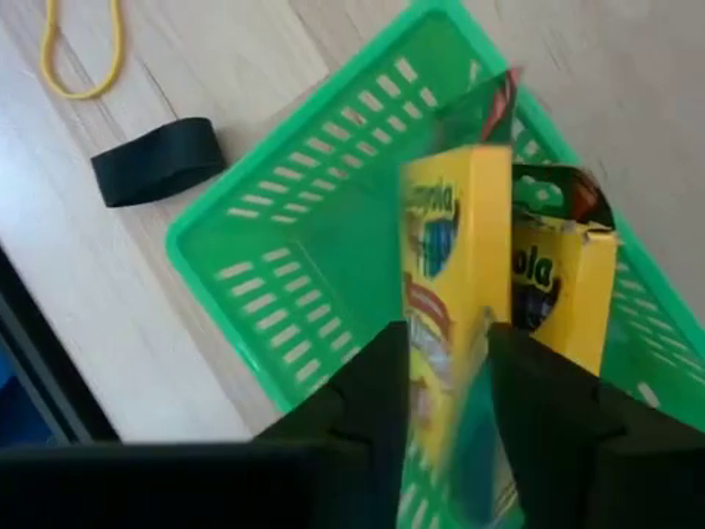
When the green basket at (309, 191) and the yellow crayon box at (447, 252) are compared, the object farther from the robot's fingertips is the green basket.
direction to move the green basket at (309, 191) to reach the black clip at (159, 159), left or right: left
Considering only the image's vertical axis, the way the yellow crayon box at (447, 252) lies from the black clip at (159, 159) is down.
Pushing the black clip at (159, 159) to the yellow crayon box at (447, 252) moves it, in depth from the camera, closer
